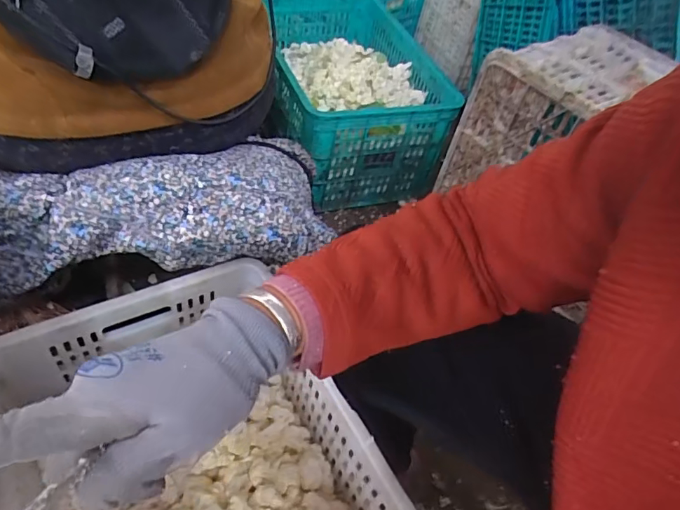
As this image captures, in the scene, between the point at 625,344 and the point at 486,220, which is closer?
the point at 625,344

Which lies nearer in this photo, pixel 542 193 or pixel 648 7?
pixel 542 193

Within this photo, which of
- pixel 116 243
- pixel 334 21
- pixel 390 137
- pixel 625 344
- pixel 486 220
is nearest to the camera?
pixel 625 344

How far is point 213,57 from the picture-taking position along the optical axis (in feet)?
1.798

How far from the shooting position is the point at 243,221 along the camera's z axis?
574 mm

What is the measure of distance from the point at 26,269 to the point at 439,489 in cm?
66.6

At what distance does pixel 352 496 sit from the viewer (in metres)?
0.609

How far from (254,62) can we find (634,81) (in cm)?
54.6

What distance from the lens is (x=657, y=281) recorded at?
0.632 ft

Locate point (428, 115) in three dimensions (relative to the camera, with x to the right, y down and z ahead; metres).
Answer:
(0.188, -0.297, 1.052)

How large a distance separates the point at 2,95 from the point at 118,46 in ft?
0.455

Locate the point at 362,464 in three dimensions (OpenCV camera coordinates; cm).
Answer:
(2.5, 23.4, 55.8)

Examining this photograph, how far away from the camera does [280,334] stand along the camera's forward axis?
0.276 m

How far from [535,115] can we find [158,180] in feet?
1.700

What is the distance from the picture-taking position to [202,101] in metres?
0.583

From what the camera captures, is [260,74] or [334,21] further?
[334,21]

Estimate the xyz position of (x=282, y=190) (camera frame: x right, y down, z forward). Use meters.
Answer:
(-0.074, -0.083, 0.627)

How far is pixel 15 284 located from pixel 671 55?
983 millimetres

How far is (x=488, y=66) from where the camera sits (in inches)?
27.97

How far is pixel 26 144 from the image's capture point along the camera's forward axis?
1.810ft

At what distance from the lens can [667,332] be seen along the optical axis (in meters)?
0.194

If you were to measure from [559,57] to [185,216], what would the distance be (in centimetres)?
57.0

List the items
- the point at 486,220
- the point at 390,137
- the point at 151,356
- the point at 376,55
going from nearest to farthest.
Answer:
the point at 151,356
the point at 486,220
the point at 390,137
the point at 376,55
